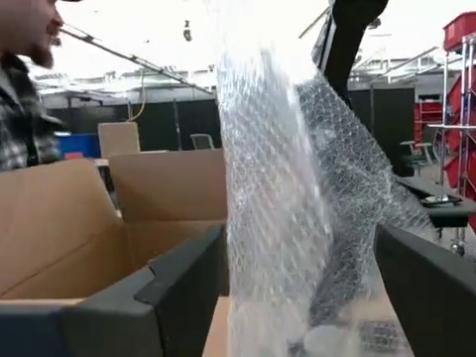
Tool tip moves 2.5 cm along its heading. Still short of the bubble wrap located at (298, 282) afterwards? Yes or no?
No.
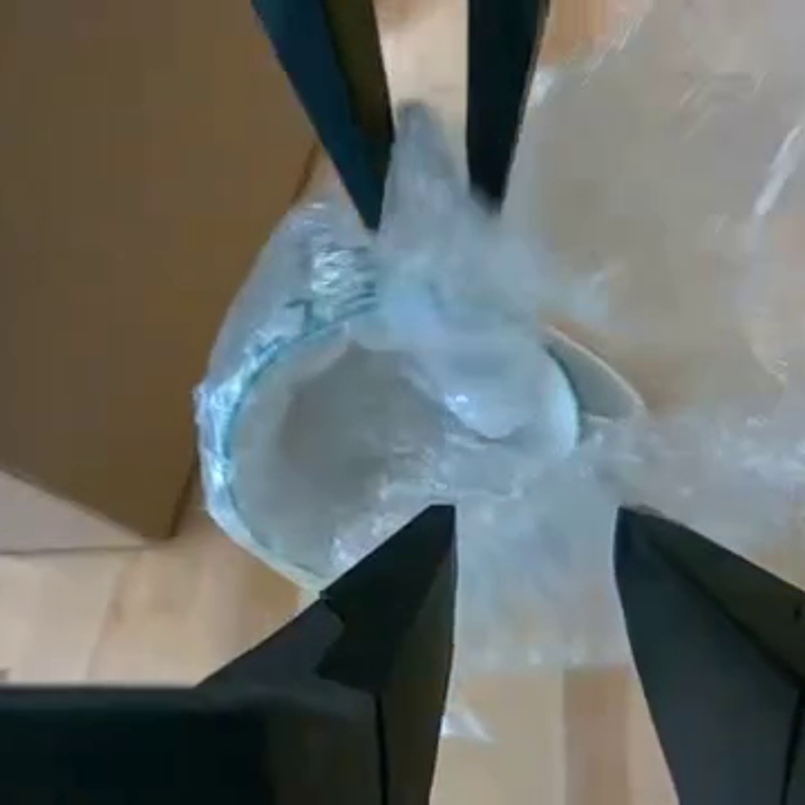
Tool tip moves 32 cm along its heading. Still short of the box located at (30, 157) afterwards? Yes or no?
No.
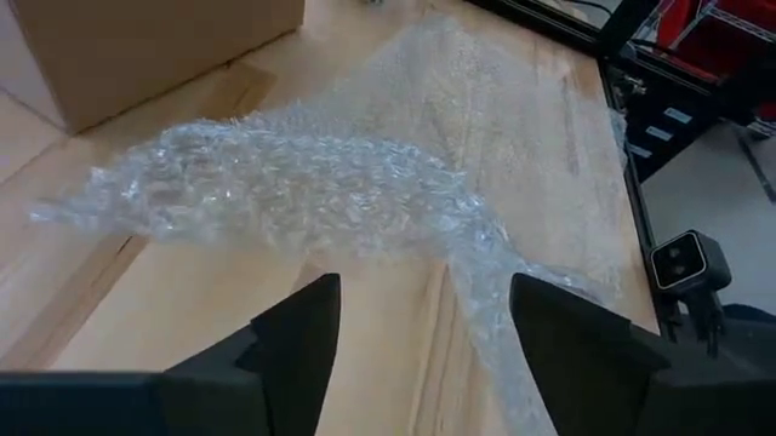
Tool tip moves 40 cm along its heading. Still short of the bubble wrap located at (321, 176) afterwards? Yes or no?
No.
